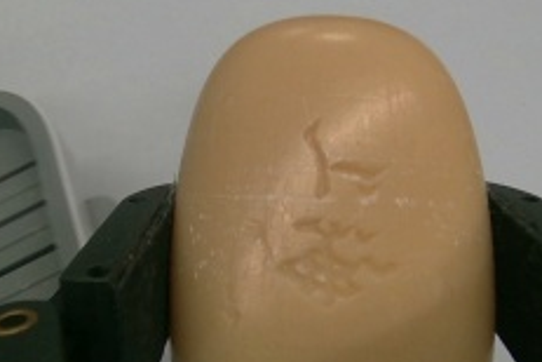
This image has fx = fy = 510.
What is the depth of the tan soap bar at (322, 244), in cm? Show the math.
Real size ≈ 5.2 cm
Edges: (174, 244), (489, 244)
Size in the image = 489 − 174 = 315 px
Depth = focal length × real size ÷ size in the image = 510 × 5.2 ÷ 315 = 8.4 cm
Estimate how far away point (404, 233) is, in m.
0.08
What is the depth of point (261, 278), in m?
0.08
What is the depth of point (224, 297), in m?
0.08
